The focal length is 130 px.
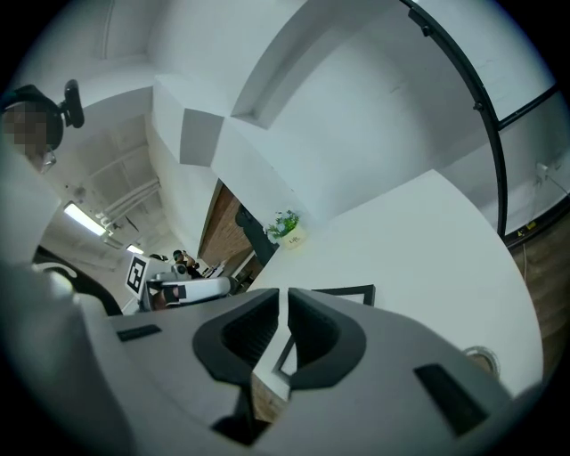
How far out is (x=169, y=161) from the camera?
1309mm

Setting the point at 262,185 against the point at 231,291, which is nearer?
the point at 231,291

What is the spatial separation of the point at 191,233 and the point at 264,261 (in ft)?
7.76

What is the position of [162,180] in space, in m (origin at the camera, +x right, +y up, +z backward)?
(-2.165, 0.795, -1.842)

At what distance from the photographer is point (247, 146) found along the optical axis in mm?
589

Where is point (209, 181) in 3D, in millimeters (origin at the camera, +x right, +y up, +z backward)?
(-666, 391, -1083)

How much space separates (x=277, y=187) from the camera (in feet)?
2.13

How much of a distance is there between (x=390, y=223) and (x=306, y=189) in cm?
46.0

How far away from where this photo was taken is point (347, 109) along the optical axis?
0.43m

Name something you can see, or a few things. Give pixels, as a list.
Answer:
- round cable grommet (480, 359)

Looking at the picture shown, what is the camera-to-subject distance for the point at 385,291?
0.19 meters

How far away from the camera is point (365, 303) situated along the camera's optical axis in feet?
0.62

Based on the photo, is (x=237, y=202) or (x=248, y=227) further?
(x=237, y=202)

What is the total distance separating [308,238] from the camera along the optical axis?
60.9 centimetres

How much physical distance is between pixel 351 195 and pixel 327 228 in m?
0.27

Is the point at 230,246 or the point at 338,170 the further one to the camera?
the point at 230,246

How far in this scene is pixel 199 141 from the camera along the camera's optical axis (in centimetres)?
62.3

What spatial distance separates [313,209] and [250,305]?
0.62 metres
